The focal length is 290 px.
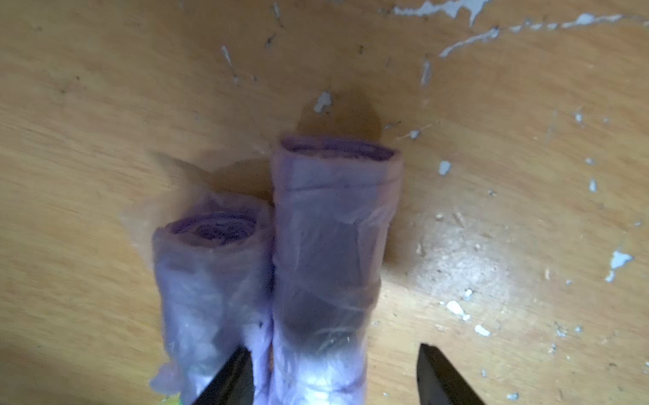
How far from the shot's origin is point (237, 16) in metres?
0.09

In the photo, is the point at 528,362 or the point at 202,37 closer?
the point at 202,37

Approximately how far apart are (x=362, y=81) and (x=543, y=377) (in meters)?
0.14

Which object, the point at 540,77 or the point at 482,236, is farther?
the point at 482,236

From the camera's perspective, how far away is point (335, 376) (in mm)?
92

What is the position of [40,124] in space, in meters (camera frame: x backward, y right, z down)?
(-0.108, -0.104, -0.027)

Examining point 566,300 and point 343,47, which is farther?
point 566,300

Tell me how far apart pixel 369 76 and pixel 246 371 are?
91 millimetres

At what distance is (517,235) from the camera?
10.3 centimetres

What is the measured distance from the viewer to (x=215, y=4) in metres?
0.09

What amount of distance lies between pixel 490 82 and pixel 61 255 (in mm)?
182

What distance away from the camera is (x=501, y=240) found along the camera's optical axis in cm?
10.4

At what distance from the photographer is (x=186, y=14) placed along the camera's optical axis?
0.291 feet

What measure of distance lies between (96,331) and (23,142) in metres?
0.09

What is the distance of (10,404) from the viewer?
0.584ft

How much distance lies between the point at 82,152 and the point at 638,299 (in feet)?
0.72

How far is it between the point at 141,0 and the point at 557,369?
0.673ft

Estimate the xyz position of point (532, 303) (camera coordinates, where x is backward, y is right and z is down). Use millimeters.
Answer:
(-113, 83, 38)

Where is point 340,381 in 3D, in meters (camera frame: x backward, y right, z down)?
(-0.093, 0.005, 0.054)

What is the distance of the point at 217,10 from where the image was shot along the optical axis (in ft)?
0.29

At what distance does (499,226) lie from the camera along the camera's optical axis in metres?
0.10
